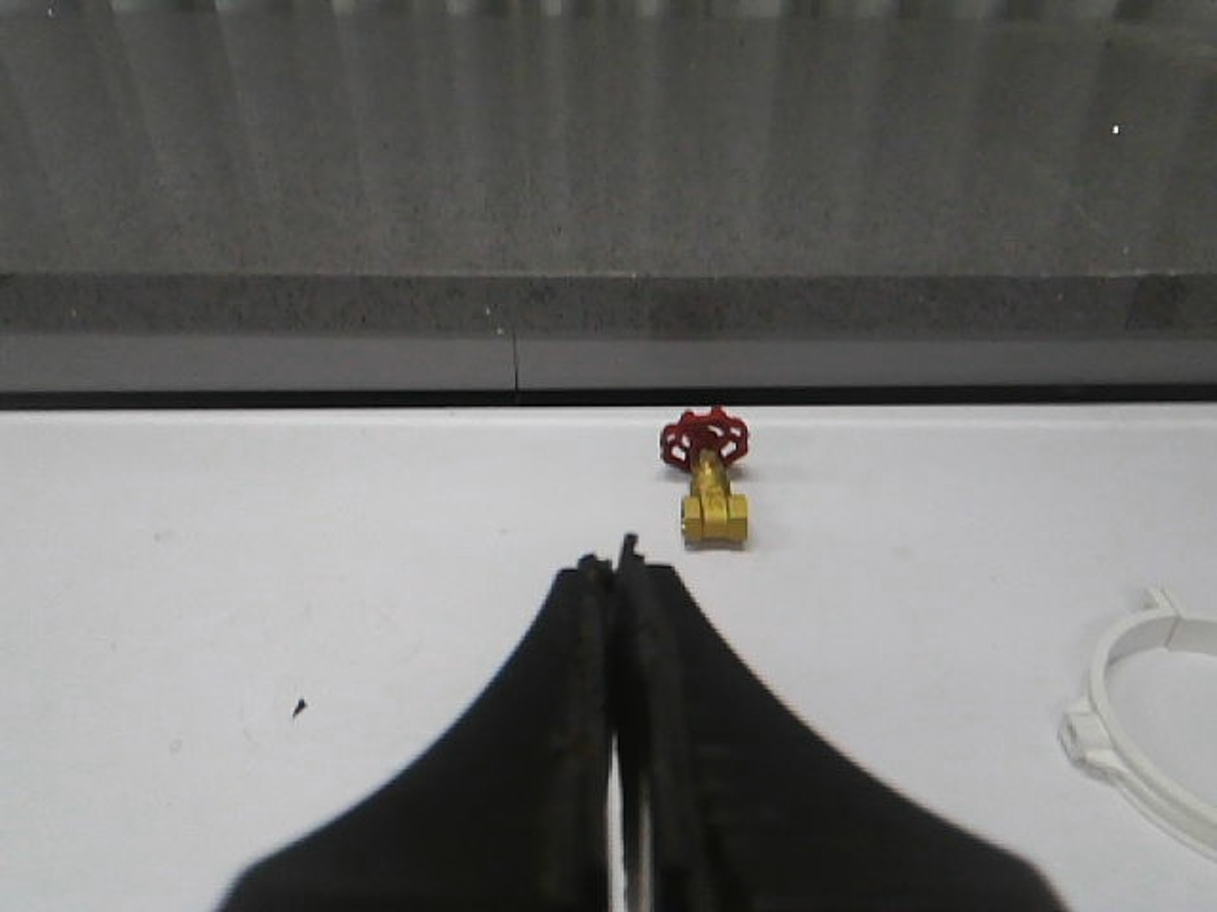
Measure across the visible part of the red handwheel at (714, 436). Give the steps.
Actual size ≈ 5.0 cm
Edges: (661, 443), (748, 433)
Size in pixels = √((748 − 661)² + (443 − 433)²) = 88 px
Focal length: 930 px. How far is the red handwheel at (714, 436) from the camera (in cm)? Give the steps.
Depth = focal length × actual size / size in pixels = 930 × 5.0 / 88 = 52.8 cm
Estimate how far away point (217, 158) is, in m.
0.691
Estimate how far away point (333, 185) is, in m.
0.652
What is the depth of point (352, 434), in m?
0.583
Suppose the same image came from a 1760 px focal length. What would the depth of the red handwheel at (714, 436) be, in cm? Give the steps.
Depth = focal length × actual size / size in pixels = 1760 × 5.0 / 88 = 100.0 cm
